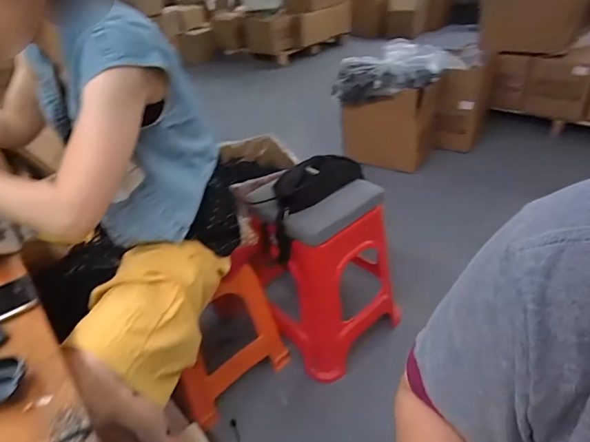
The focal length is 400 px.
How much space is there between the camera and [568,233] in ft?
0.650

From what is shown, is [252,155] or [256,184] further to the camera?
[252,155]

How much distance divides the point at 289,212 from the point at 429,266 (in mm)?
833

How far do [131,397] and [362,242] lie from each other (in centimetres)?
69.6

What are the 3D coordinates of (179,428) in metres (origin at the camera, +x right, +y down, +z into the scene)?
(-0.298, 0.537, 1.037)

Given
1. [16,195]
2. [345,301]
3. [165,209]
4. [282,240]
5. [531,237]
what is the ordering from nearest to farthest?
[531,237] < [16,195] < [165,209] < [282,240] < [345,301]

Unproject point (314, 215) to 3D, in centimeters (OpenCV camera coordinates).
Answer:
(5.1, -1.3, 104.0)

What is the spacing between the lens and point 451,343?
0.921ft

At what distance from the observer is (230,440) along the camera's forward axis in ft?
3.580

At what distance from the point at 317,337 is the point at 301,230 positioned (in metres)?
0.354

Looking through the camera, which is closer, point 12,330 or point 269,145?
point 12,330

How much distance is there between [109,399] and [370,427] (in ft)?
2.964

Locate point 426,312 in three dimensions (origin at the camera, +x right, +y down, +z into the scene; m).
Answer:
(0.513, 0.358, 1.560)

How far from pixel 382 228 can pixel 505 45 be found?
1.886m

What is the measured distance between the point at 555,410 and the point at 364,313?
1025 millimetres

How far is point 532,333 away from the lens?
20.3 cm

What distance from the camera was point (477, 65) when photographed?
7.331 feet

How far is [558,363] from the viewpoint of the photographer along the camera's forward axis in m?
0.201

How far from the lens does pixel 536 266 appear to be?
20.3cm

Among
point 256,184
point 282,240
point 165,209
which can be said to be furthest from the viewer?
point 256,184

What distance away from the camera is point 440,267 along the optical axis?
1631mm

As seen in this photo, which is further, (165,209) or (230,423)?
(230,423)

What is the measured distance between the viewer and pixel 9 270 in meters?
0.610
